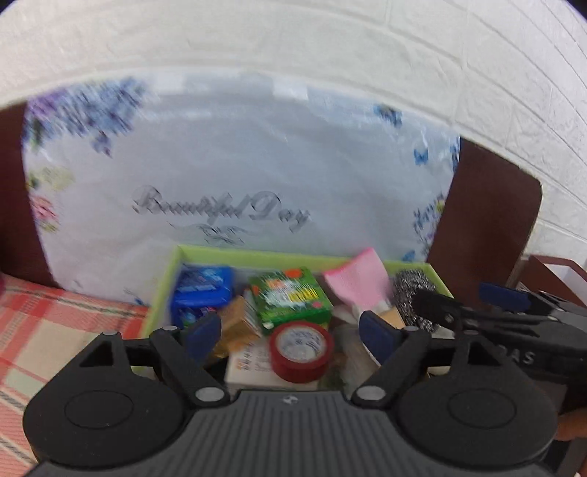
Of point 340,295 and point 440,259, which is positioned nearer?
point 340,295

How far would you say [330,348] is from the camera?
0.19 m

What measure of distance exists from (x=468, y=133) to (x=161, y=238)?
0.36m

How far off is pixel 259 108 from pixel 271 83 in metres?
0.03

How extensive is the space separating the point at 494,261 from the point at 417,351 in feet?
1.17

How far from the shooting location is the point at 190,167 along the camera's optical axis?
226mm

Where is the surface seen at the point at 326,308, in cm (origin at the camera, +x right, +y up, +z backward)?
(3.0, -4.9, -21.8)

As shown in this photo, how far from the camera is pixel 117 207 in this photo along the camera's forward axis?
23.4 cm

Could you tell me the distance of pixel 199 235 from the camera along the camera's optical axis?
0.854ft

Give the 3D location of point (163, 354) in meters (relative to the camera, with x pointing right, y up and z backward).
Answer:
(-0.040, -0.034, -0.076)

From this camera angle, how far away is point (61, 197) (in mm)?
216

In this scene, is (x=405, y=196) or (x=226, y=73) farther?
(x=405, y=196)

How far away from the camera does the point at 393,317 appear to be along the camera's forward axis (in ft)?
0.65

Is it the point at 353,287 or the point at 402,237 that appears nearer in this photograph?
the point at 353,287

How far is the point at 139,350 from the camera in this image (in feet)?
0.28

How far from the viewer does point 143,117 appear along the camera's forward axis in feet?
0.65

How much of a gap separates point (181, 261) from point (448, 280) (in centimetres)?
33.2
